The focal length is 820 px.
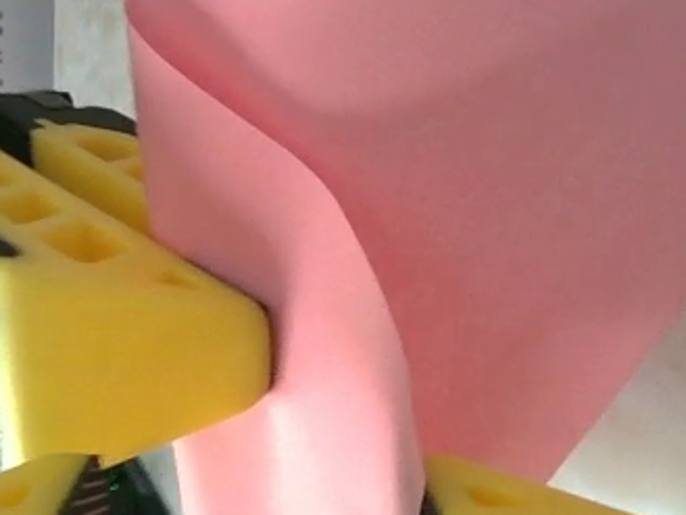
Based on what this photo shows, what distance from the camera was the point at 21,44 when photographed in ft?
2.226

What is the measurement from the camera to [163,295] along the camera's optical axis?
0.109 m

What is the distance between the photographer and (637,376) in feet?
0.636

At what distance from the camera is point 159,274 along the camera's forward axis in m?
0.113

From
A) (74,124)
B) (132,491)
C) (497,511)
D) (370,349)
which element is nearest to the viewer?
(497,511)

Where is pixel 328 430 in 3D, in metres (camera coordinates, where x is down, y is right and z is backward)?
(0.023, -0.002, -0.113)

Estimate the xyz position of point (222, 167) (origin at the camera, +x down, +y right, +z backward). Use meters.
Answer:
(-0.013, -0.017, -0.115)

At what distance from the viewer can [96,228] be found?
119mm

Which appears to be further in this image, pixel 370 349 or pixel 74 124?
pixel 74 124

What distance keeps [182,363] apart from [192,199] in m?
0.024

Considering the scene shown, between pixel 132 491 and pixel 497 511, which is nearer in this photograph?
pixel 497 511

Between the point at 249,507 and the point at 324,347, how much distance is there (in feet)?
0.106

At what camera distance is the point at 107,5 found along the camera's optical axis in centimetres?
51.5

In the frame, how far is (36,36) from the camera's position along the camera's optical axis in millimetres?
681

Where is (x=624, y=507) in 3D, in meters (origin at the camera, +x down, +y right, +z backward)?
(0.057, 0.063, -0.201)

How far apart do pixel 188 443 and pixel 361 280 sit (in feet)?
0.146

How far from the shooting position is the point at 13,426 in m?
0.106

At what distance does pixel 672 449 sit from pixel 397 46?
12.0 cm

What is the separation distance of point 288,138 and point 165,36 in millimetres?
24

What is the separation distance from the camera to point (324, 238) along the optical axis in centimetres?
11.0

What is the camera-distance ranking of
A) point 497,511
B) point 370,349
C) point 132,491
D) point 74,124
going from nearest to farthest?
1. point 497,511
2. point 370,349
3. point 74,124
4. point 132,491

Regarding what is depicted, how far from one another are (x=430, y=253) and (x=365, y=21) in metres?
0.035

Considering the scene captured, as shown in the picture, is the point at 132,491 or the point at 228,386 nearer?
the point at 228,386
